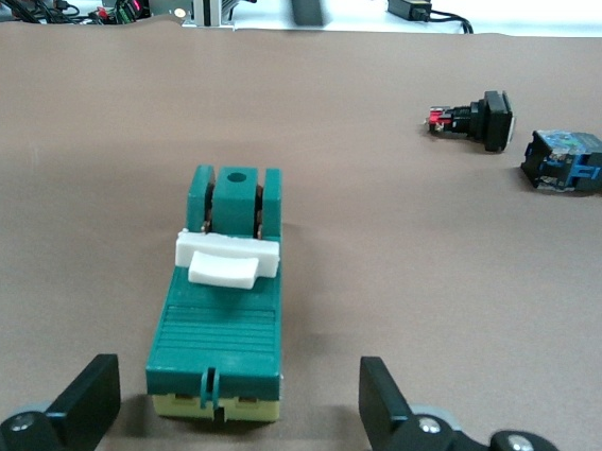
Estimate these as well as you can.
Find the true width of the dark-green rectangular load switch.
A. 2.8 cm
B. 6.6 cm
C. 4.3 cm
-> C.
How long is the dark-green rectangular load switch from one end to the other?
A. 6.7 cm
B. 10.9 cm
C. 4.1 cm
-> B.
